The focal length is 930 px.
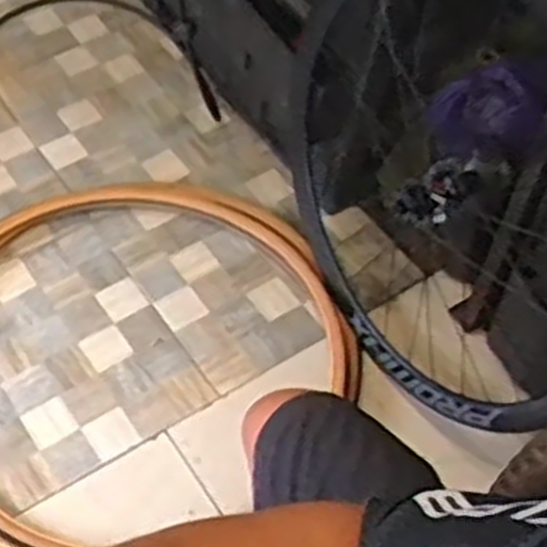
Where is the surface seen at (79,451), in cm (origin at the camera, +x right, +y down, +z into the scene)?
(-27.3, 25.1, 128.5)

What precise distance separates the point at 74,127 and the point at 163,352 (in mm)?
502

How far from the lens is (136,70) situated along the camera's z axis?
69.51 inches

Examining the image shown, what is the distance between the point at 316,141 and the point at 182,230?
0.260 metres

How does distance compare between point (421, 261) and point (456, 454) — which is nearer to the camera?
point (456, 454)

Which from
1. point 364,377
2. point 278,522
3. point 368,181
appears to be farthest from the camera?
point 368,181

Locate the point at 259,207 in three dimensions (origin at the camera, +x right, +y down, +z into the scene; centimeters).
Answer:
(-2.3, -10.9, 153.9)

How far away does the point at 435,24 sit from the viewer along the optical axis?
119.4 cm

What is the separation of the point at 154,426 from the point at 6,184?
52.3cm

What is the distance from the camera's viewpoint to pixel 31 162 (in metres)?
1.585

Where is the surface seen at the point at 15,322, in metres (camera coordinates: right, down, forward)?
(-0.394, 0.074, 1.393)

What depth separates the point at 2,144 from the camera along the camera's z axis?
1.594 meters

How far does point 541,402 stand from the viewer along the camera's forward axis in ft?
3.681

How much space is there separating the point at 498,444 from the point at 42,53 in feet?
3.624

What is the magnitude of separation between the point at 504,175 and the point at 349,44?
287 mm

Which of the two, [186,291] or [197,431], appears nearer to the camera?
[197,431]

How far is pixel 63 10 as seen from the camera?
184.0cm

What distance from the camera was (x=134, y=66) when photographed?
5.810ft

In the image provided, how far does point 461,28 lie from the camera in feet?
3.887

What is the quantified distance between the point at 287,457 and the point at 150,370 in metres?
0.601

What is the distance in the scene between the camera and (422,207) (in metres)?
1.147

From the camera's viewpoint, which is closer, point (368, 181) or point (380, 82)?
point (380, 82)

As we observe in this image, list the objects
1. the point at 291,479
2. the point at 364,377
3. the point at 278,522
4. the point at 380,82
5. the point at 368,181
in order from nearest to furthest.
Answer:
1. the point at 278,522
2. the point at 291,479
3. the point at 380,82
4. the point at 364,377
5. the point at 368,181
